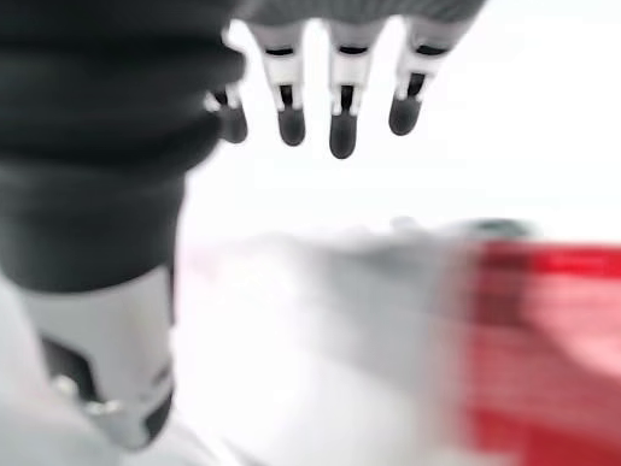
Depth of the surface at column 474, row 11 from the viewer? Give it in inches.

It's about 3.5 inches away.

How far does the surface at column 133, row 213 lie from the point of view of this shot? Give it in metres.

It's about 0.057 metres away.

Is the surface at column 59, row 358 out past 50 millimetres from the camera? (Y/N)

Y

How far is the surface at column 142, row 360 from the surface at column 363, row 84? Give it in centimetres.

About 13.3 centimetres, straight-line.

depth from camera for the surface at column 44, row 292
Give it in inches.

That's 2.4 inches.

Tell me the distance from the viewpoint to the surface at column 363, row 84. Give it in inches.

Depth: 6.3 inches.

